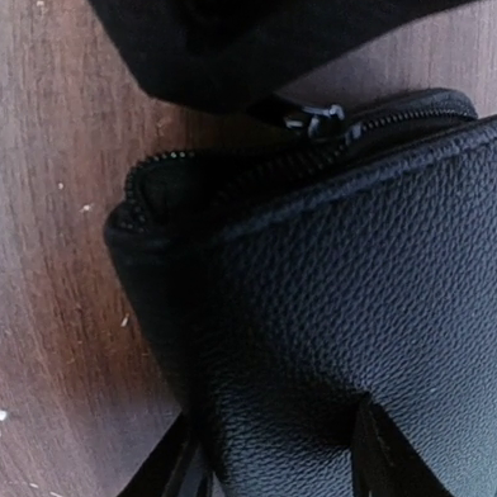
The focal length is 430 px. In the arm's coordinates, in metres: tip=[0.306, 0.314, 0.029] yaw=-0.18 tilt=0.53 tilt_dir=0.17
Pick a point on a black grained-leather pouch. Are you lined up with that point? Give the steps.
Black grained-leather pouch: at (340, 269)
Where the gripper would land: (279, 434)
Gap right in the picture ≈ 0.009 m
Gap up in the picture ≈ 0.044 m
Picture right, in the arm's axes = (cos(yaw), sin(yaw)) = (cos(-0.18), sin(-0.18)) = (0.984, -0.179)
Picture up, in the arm's axes = (-sin(yaw), cos(yaw)) = (0.179, 0.984)
Move = gap right × picture right + gap up × picture up = 0.009 × (0.984, -0.179) + 0.044 × (0.179, 0.984) = (0.017, 0.042) m
New position = tip + move = (0.306, 0.314) + (0.017, 0.042) = (0.323, 0.356) m
Length of the move = √(0.017² + 0.042²) = 0.045 m
Lined up (within 0.02 m)? 0.045 ≥ 0.02, so no
